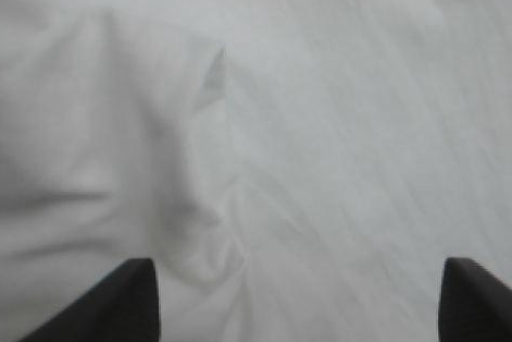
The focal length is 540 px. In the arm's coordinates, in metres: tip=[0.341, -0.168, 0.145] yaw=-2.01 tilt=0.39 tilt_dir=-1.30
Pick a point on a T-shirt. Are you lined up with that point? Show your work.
T-shirt: pixel (390, 115)
Going straight down, the gripper lands at: (248, 231)
Offset right in the picture: about 0.052 m
Offset up in the picture: about 0.037 m
Picture right, in the arm's axes = (cos(yaw), sin(yaw)) = (cos(-2.01), sin(-2.01)) = (-0.425, -0.905)
Picture up, in the arm's axes = (-sin(yaw), cos(yaw)) = (0.905, -0.425)
Move = offset right * picture right + offset up * picture up = 0.052 * (-0.425, -0.905) + 0.037 * (0.905, -0.425) = (0.011, -0.063) m
Target = tip + move = (0.341, -0.168) + (0.011, -0.063) = (0.352, -0.231) m
Distance to move = sqrt(0.011^2 + (-0.063)^2) = 0.064 m
Lined up (within 0.02 m)? 0.064 >= 0.02, so no
